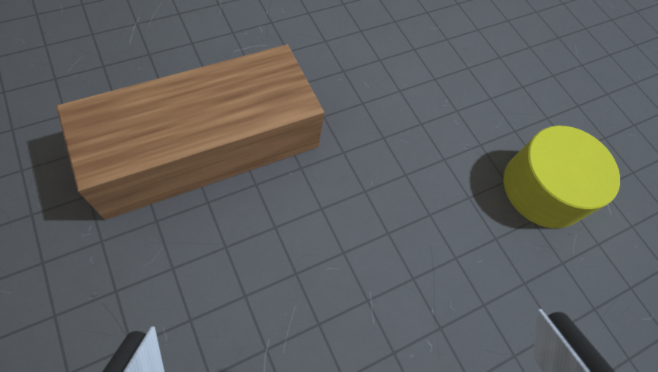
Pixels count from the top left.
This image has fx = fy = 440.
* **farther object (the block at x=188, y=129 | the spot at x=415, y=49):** The spot at x=415, y=49.
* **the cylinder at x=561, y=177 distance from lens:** 167 millimetres.
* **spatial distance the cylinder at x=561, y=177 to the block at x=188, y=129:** 139 millimetres.
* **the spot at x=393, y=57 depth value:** 213 millimetres.
